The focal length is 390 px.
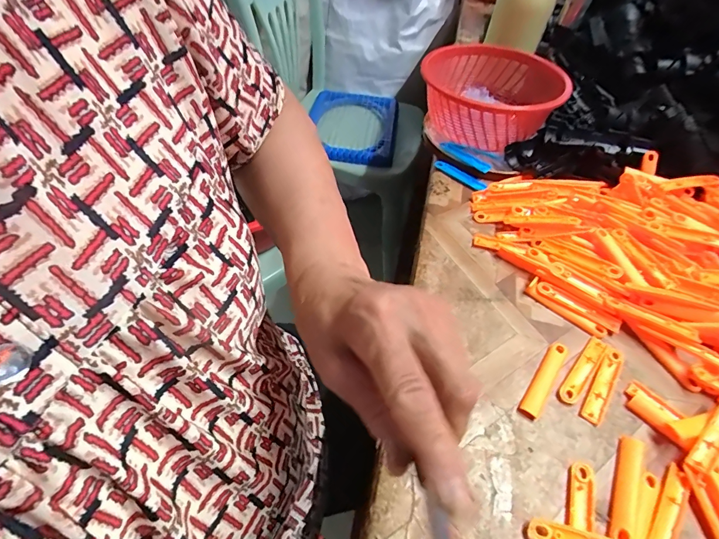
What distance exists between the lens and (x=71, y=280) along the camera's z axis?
14.7 centimetres

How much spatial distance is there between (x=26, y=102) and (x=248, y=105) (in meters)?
0.166

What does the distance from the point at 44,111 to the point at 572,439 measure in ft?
1.191

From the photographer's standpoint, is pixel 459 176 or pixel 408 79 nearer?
pixel 459 176

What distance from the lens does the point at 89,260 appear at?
153mm

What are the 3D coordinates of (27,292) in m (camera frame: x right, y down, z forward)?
(-0.116, 0.008, 0.135)

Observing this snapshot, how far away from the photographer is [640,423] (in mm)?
300

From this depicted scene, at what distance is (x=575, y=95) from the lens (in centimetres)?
52.6

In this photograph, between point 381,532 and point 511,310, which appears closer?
point 381,532

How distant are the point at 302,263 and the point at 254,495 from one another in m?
0.147

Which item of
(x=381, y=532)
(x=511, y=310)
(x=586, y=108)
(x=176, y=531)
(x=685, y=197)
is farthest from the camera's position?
(x=586, y=108)

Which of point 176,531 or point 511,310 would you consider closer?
point 176,531

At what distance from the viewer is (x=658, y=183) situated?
424 millimetres

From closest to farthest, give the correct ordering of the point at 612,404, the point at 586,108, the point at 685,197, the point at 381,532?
the point at 381,532 < the point at 612,404 < the point at 685,197 < the point at 586,108

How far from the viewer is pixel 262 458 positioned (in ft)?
0.822

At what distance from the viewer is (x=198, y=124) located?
224 mm

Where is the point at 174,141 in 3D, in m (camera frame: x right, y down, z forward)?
(-0.095, -0.066, 0.199)

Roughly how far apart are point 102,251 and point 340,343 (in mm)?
114

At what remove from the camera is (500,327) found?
352 millimetres

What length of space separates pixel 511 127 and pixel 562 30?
0.257 meters

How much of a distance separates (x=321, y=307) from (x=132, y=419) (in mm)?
101

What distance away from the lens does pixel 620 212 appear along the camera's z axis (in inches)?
15.96

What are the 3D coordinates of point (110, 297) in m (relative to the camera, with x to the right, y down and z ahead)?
(-0.102, 0.012, 0.159)
